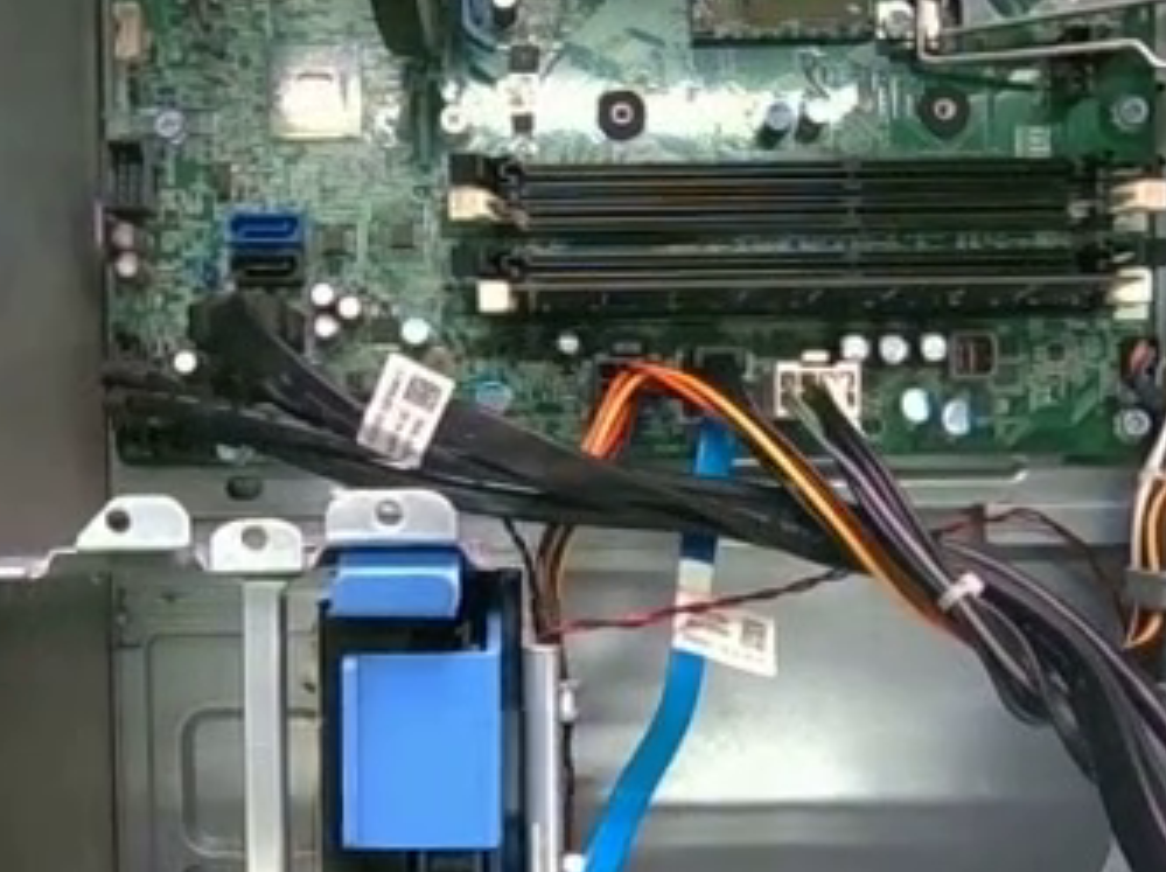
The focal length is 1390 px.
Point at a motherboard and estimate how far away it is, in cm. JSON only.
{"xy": [523, 71], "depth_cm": 32.4}
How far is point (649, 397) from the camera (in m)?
0.304
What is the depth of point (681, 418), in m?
0.309
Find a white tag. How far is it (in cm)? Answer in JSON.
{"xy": [407, 404], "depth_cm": 25.6}
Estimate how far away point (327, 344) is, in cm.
32.3
